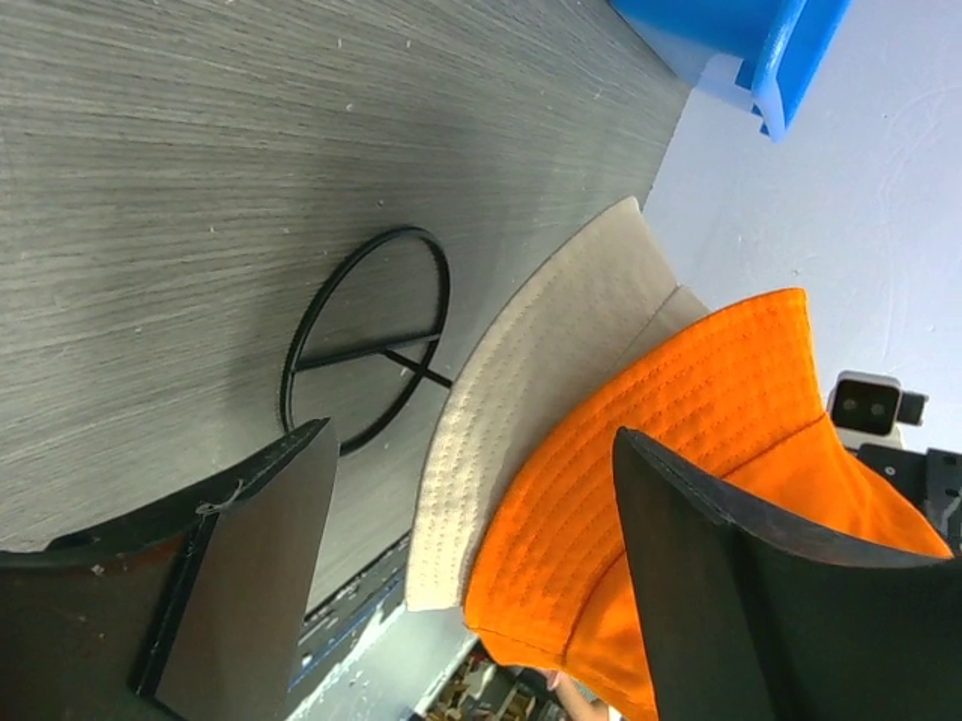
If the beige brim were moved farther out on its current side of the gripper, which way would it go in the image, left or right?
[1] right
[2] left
1
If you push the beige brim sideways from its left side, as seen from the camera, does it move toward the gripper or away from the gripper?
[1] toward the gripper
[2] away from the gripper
2
